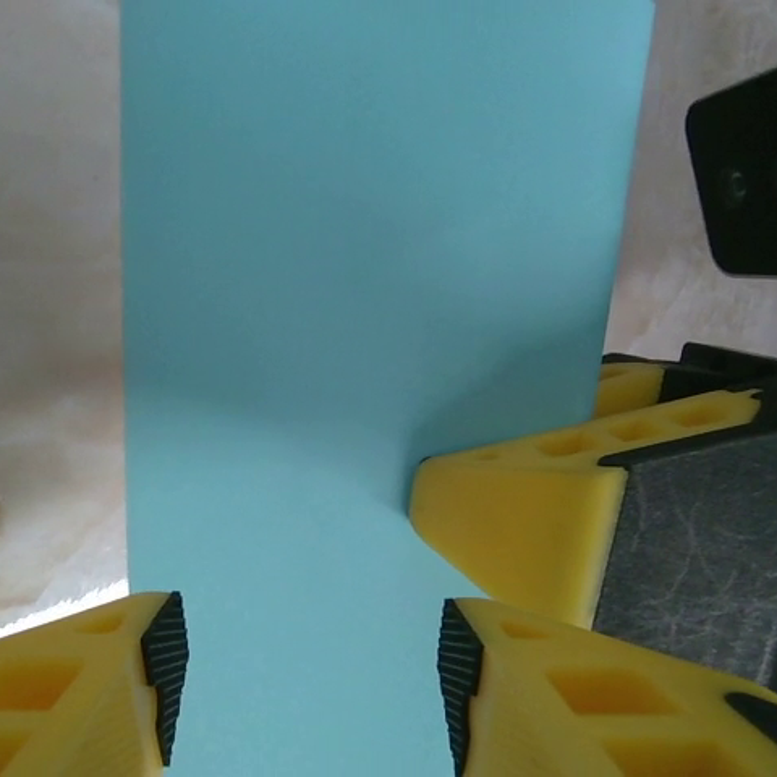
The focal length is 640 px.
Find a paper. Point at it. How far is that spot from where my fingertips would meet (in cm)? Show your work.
Where the fingertips would meet: pixel (313, 626), depth: about 9.4 cm
Paper: pixel (374, 190), depth: about 11.6 cm
Ahead = object depth - fingertip depth = 11.6 - 9.4 = 2.2 cm
Right of the fingertips: about 1.1 cm
Down from the fingertips: about -7.1 cm
Straight-line distance = sqrt(ahead^2 + right^2 + down^2) = sqrt(2.2^2 + 1.1^2 + (-7.1)^2) = 7.5 cm
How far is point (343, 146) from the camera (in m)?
0.113
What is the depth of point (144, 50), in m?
0.110
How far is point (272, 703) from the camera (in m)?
0.137
